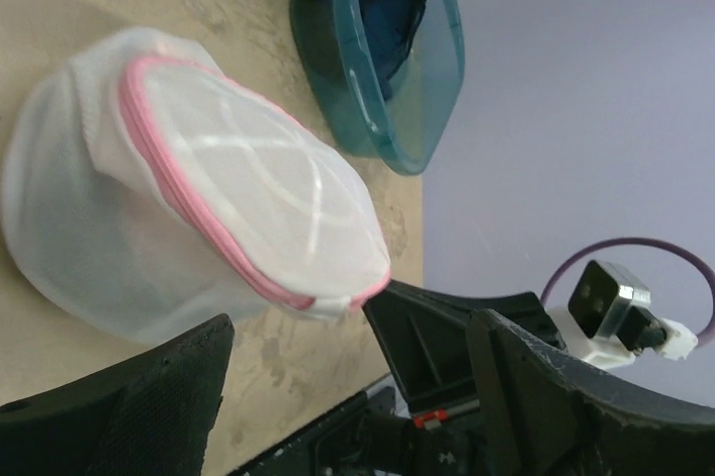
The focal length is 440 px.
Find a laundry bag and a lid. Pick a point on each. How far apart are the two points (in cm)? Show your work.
Laundry bag: pixel (189, 214), depth ~ 16.0 cm
Lid: pixel (258, 184), depth ~ 17.9 cm
Gap in the image plane ~ 2.4 cm
Depth gap = 17.9 - 16.0 = 1.9 cm
Straight-line distance = sqrt(gap in the image plane**2 + depth gap**2) = sqrt(2.4**2 + 1.9**2) = 3.1 cm
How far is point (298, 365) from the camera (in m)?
0.430
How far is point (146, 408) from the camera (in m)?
0.092
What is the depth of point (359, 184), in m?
0.239
